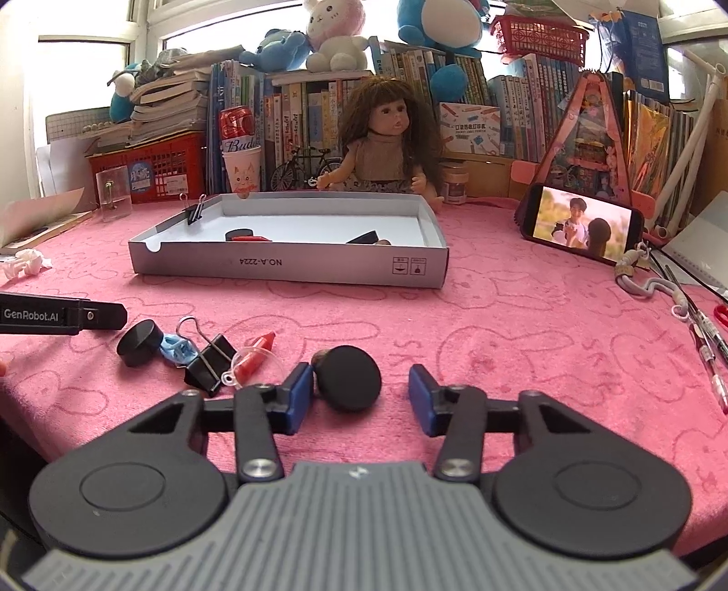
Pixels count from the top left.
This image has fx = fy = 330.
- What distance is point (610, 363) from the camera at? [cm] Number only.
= 17.9
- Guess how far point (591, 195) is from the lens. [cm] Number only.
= 35.4
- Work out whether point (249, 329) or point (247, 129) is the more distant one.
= point (247, 129)
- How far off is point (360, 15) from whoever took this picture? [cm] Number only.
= 56.9
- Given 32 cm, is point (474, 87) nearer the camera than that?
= No.
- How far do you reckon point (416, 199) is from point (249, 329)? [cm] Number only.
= 32.6
